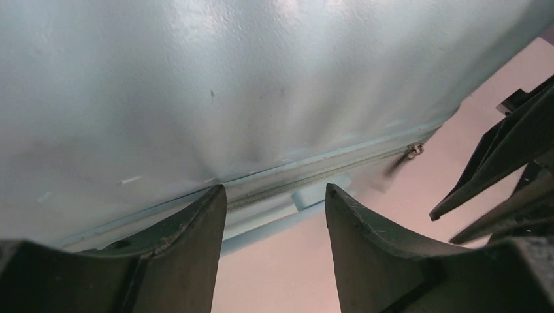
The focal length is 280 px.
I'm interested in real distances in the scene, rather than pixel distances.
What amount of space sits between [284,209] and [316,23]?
0.498ft

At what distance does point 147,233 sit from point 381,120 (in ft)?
0.409

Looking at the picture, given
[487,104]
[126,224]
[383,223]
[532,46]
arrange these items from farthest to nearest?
[532,46], [487,104], [126,224], [383,223]

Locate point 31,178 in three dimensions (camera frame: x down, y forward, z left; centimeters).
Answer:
(0.6, 8.3, 7.4)

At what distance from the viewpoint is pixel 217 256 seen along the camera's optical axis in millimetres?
127

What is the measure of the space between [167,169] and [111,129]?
0.103 ft

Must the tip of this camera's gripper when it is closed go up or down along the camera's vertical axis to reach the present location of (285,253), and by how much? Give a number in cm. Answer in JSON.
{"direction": "down", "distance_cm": 7.7}

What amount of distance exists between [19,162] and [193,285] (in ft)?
0.201

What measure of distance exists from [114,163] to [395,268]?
0.288 feet

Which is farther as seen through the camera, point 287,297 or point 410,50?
point 287,297

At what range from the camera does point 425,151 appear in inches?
13.74

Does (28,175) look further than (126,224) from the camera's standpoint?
No

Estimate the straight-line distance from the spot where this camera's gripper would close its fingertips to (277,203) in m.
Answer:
0.050

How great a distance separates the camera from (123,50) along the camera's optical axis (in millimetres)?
62

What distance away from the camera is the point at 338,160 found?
178mm

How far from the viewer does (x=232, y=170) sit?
130mm

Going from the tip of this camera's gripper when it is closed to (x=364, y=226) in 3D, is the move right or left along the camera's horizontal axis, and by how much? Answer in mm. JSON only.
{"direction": "right", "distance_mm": 29}

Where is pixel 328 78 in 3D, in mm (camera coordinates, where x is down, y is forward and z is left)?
(-28, 98, -17)

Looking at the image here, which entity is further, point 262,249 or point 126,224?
point 262,249

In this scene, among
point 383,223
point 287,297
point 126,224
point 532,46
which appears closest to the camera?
point 383,223

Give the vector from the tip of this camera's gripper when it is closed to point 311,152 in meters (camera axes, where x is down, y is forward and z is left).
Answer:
(-0.020, 0.004, -0.020)

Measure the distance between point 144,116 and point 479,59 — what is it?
0.147 metres

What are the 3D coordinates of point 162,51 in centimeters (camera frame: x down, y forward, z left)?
(-2.5, 6.5, 2.7)

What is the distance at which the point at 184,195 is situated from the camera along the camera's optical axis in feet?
0.442

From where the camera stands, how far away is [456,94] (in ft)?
0.529

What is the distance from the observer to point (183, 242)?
0.082 meters

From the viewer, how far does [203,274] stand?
0.103 m
